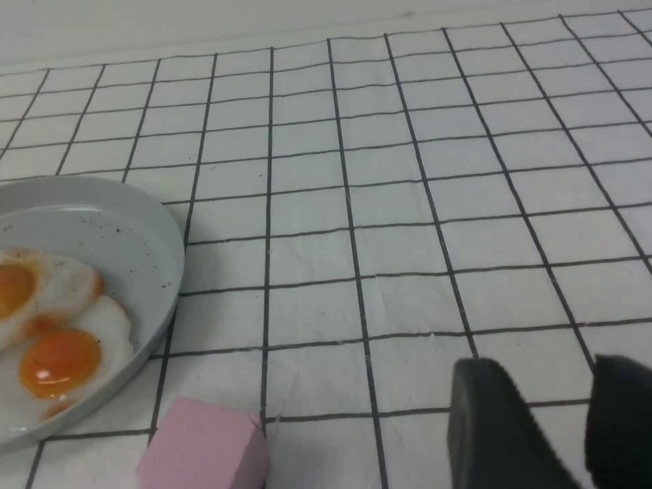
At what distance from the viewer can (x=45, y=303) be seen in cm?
30.0

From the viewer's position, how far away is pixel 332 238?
34.5 cm

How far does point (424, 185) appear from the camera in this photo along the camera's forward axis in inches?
14.77

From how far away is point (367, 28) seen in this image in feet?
1.771

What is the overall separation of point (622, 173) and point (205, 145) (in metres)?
0.263

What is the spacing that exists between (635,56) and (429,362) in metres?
0.325

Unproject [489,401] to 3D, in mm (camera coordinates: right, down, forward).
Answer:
(25, 24, 96)

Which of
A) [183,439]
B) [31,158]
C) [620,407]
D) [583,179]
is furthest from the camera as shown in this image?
[31,158]

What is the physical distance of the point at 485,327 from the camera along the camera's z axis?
291 mm

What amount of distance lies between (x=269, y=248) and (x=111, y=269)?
0.088m

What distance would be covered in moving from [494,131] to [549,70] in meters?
0.092

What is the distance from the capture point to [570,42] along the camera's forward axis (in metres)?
0.495

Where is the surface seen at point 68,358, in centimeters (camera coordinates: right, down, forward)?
(-11.9, 5.3, 28.0)

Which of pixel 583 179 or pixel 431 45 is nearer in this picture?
pixel 583 179

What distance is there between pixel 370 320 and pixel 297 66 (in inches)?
10.78

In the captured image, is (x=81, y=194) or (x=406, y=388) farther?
(x=81, y=194)

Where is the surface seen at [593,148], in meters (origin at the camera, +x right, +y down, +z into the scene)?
(0.165, -0.059, 0.390)

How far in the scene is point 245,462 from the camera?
213 mm

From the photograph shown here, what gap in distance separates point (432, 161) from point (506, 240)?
0.082 metres

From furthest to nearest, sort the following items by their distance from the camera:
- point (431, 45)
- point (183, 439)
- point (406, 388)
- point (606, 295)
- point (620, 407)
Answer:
point (431, 45), point (606, 295), point (406, 388), point (183, 439), point (620, 407)

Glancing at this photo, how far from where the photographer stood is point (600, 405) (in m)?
0.107

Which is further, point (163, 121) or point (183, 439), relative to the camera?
point (163, 121)

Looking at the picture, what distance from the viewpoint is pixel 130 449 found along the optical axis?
25.6 cm
